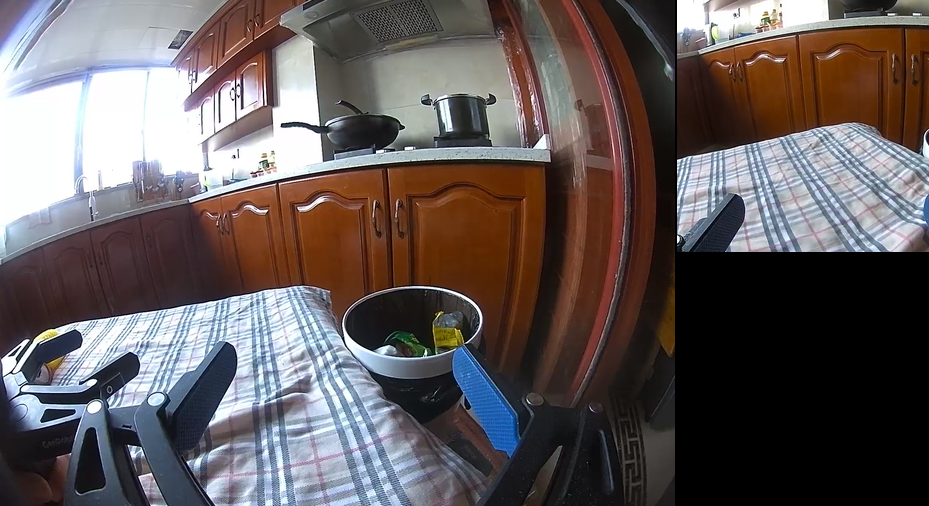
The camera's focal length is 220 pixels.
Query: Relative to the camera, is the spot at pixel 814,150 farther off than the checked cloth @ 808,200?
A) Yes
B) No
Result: A) Yes
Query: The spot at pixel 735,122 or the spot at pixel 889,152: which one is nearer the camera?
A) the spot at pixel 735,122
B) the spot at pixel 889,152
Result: B) the spot at pixel 889,152
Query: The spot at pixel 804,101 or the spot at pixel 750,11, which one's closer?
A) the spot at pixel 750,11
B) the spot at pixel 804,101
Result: B) the spot at pixel 804,101
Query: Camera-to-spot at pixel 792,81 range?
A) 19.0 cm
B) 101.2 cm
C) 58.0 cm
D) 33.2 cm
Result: B) 101.2 cm
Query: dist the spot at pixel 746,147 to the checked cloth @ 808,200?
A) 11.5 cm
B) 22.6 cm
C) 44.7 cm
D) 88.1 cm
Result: B) 22.6 cm
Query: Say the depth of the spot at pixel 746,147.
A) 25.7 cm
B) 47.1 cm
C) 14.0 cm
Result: B) 47.1 cm
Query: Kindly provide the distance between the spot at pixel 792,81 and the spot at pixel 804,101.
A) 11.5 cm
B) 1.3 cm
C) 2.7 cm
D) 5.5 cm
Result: A) 11.5 cm
